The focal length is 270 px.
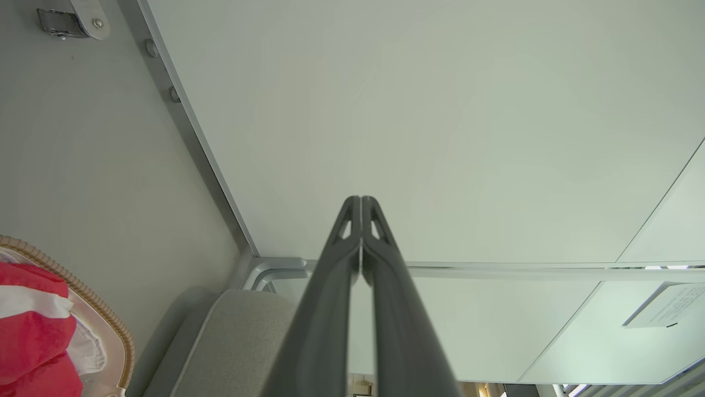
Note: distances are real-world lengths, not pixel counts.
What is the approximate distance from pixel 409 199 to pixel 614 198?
1.564ft

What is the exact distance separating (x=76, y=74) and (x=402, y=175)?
640mm

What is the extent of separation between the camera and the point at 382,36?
1.549 feet

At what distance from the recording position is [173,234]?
632mm

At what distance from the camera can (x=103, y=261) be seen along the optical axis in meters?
0.465

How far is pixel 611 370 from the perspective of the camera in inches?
41.72

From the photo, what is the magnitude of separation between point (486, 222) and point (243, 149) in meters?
0.640

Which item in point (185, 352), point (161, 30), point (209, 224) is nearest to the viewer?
point (161, 30)

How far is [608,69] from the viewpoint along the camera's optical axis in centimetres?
45.3

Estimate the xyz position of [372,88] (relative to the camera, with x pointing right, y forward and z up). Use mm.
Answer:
(38, 528, 199)

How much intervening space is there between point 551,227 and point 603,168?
189mm

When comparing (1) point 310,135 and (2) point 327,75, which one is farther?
(1) point 310,135

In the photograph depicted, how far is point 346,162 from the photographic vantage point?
638mm

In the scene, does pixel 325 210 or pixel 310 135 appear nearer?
pixel 310 135

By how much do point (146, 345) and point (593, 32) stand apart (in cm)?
103.1

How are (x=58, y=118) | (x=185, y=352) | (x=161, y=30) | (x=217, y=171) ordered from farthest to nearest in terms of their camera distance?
(x=217, y=171), (x=185, y=352), (x=161, y=30), (x=58, y=118)

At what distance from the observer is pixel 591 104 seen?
49.2 centimetres

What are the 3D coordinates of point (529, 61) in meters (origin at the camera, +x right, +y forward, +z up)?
(0.311, 0.464, 0.226)

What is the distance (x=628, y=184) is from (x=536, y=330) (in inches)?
26.06

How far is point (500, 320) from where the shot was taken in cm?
95.1

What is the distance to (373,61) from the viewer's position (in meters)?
0.498

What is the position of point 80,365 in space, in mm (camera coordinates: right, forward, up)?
(-376, 341, -242)
